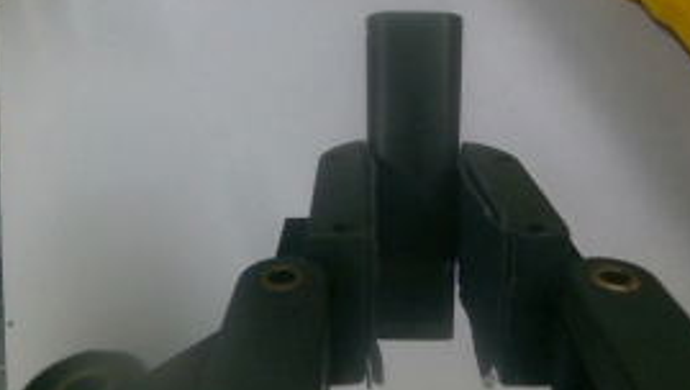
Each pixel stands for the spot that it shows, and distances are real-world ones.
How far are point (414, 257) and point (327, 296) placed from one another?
35 mm

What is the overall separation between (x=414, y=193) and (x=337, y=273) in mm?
29

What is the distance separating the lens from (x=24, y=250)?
23.6cm

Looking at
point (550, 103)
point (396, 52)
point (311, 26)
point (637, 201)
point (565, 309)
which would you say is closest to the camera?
point (565, 309)

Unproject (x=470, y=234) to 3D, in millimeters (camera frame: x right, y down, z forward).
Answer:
(21, 6, 91)

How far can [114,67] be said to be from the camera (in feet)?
0.916

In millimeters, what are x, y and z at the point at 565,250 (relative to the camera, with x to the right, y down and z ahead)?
(29, 7, 74)

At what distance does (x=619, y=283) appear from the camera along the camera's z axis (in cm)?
7.0

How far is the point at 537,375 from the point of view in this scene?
0.080 metres

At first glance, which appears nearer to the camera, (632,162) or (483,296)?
(483,296)

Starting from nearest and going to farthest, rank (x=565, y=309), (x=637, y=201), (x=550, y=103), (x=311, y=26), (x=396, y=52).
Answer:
(x=565, y=309) < (x=396, y=52) < (x=637, y=201) < (x=550, y=103) < (x=311, y=26)

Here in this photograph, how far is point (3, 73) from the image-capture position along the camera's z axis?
0.910ft

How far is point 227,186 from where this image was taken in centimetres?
24.9

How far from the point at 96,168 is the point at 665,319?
9.59 inches

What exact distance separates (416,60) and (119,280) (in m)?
0.182

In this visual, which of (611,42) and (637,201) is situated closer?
(637,201)

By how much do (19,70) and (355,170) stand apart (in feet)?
0.832

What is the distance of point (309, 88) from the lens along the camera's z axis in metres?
0.272

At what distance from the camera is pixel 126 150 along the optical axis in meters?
0.258

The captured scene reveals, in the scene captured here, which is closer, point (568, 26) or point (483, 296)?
point (483, 296)

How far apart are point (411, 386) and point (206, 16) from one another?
0.689ft

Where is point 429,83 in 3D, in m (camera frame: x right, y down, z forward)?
(0.015, -0.019, 0.094)

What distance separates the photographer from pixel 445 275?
10.0cm
